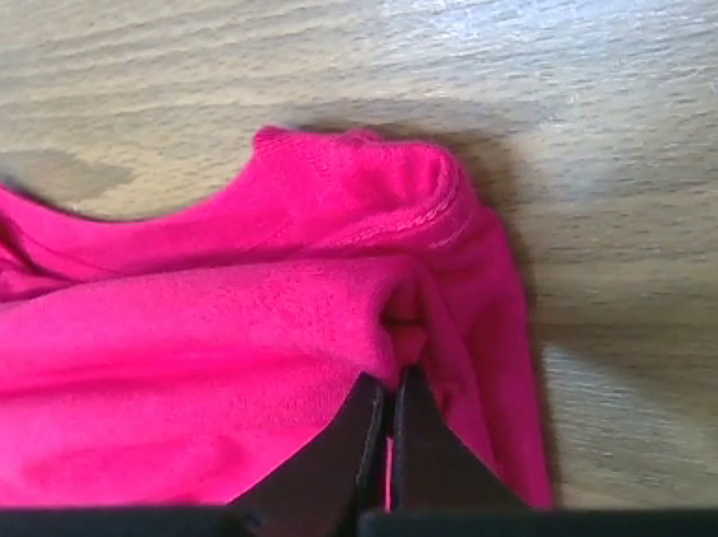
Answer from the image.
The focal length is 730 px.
Query: Is pixel (x=485, y=243) less than 8 centimeters from the camera?
1: No 2: Yes
Result: 1: No
Query: Calculate the distance from pixel (x=185, y=263) to pixel (x=146, y=426).
1: 14 centimeters 2: 5 centimeters 3: 8 centimeters
Result: 2: 5 centimeters
Query: How far is pixel (x=623, y=496) located from pixel (x=273, y=342)?
1: 18 centimeters 2: 9 centimeters 3: 84 centimeters 4: 39 centimeters
Result: 2: 9 centimeters
Query: If I'm looking through this camera, how far away is pixel (x=280, y=53)?
1: 31 centimeters 2: 17 centimeters 3: 9 centimeters
Result: 2: 17 centimeters
